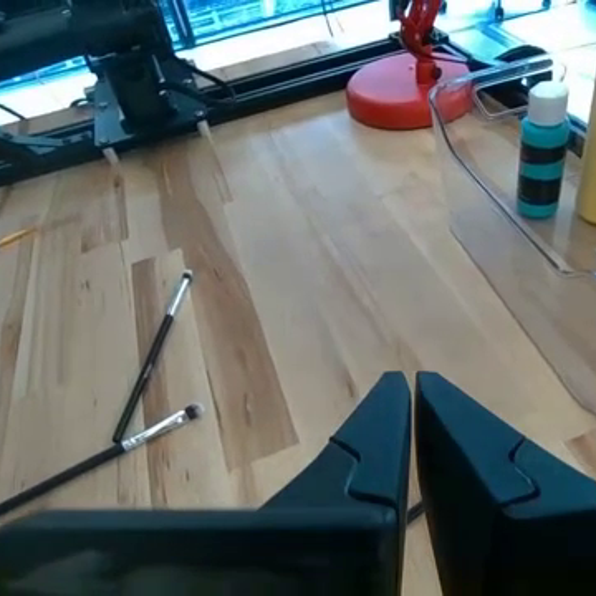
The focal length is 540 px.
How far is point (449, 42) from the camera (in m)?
0.61
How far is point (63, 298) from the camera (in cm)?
43.6
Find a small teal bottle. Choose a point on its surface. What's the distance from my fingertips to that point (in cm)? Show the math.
Where the fingertips would meet: pixel (417, 389), depth ≈ 10.9 cm
Small teal bottle: pixel (545, 123), depth ≈ 37.7 cm
Forward = object depth - fingertip depth = 37.7 - 10.9 = 26.8 cm
Right of the fingertips ≈ 11.6 cm
Down from the fingertips ≈ -14.2 cm
Distance = sqrt(forward^2 + right^2 + down^2) = sqrt(26.8^2 + 11.6^2 + (-14.2)^2) = 32.5 cm
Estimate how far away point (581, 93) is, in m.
0.53
